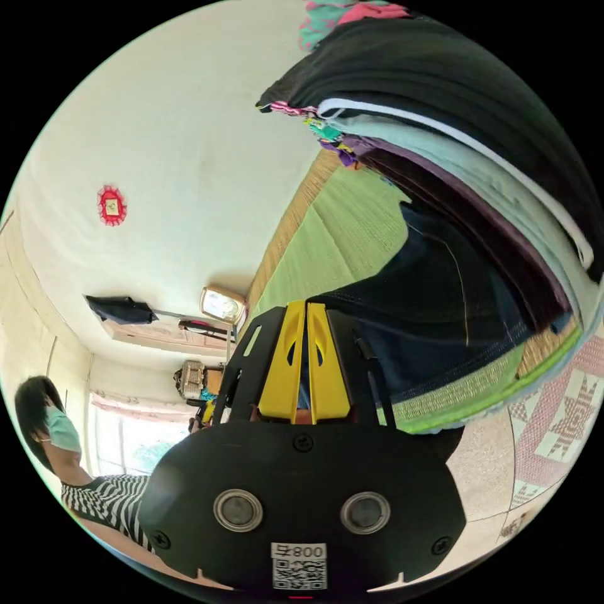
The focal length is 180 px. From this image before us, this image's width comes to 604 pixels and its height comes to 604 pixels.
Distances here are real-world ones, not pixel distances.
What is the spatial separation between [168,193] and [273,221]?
0.59 m

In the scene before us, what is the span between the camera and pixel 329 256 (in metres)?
0.48

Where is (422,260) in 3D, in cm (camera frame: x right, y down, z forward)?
(17.7, -6.9, 22.7)

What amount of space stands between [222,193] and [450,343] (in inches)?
39.50

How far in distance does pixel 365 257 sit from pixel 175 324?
1891 mm

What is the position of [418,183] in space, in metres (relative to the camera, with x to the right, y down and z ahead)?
(0.148, -0.162, 0.170)

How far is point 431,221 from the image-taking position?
0.18m

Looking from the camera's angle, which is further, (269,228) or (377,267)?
(269,228)

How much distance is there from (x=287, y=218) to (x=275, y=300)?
0.41 metres

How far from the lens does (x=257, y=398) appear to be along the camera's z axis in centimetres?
6.3

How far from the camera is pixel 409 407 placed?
0.22m

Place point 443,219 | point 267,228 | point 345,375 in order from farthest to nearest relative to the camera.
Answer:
point 267,228 → point 443,219 → point 345,375

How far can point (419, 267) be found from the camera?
0.23 meters

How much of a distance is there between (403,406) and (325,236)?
47.7 centimetres

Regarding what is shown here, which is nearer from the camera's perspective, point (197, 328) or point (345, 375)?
point (345, 375)

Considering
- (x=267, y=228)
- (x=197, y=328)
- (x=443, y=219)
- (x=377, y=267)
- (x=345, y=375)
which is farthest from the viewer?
(x=197, y=328)

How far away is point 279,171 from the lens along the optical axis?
2.234 ft

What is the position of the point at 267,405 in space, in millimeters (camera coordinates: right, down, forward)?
(-15, 38, 61)

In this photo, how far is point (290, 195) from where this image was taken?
78.8 centimetres

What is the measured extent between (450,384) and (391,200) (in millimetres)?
353

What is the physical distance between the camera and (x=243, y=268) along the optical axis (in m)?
1.13

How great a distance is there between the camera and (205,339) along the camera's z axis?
1.95m

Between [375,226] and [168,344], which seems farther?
[168,344]
